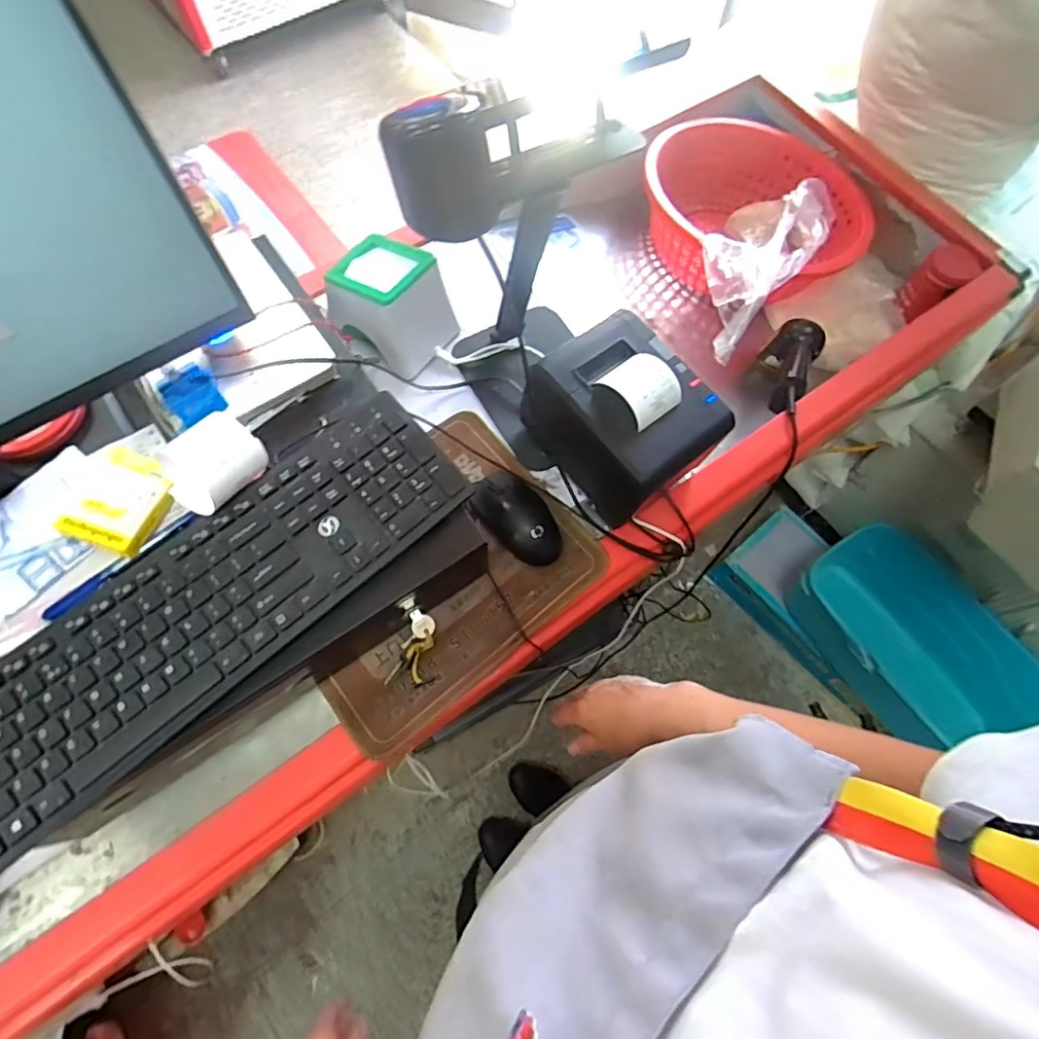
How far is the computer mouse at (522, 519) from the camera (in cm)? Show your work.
Edges: (481, 480), (559, 558)
True span ≈ 11.5 cm
Span in pixels = √((559 - 481)² + (558 - 480)²) = 110 px
Focal length ≈ 580 px
Depth = focal length · true span / span in pixels = 580 · 11.5 / 110 = 60.6 cm
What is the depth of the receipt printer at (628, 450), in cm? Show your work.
Edges: (564, 345), (680, 477)
True span ≈ 17.8 cm
Span in pixels = √((680 - 564)² + (477 - 345)²) = 176 px
Depth = focal length · true span / span in pixels = 580 · 17.8 / 176 = 58.7 cm
